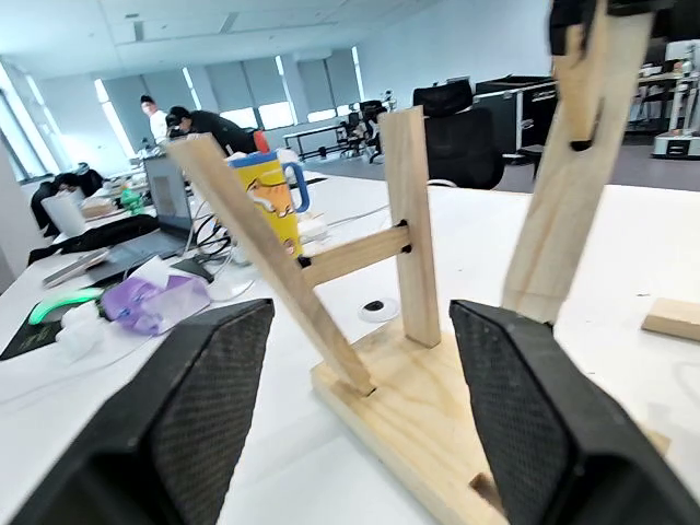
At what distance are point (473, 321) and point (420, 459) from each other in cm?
17.5

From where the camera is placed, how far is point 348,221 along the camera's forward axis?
838 millimetres

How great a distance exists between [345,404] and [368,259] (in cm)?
12.2

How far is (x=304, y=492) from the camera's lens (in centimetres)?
24.1

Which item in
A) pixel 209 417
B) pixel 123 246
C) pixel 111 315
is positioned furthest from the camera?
pixel 123 246

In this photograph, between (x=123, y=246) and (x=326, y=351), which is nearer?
(x=326, y=351)

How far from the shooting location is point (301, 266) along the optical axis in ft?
0.79

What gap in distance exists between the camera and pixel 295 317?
249 mm

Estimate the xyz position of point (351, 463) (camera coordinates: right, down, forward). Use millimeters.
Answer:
(-4, 136, 255)

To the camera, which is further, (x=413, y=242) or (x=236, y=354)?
(x=413, y=242)

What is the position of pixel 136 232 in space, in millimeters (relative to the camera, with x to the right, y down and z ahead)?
(-735, -180, 1104)

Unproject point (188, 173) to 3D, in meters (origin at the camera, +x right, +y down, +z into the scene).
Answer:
(-0.097, -0.065, 0.191)

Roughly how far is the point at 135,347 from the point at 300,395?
30.5cm

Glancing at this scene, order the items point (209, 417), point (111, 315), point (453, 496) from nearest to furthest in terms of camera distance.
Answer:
point (209, 417), point (453, 496), point (111, 315)

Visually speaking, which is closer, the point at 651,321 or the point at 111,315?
the point at 651,321

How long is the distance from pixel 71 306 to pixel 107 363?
280 mm

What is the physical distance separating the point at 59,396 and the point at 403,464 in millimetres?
435

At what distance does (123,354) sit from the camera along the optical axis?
46.7 centimetres

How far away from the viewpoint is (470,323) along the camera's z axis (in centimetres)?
8.5

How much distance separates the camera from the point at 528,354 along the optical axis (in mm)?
62

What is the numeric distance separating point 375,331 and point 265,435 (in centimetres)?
14.6

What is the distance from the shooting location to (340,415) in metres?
0.29

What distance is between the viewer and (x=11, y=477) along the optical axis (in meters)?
0.30
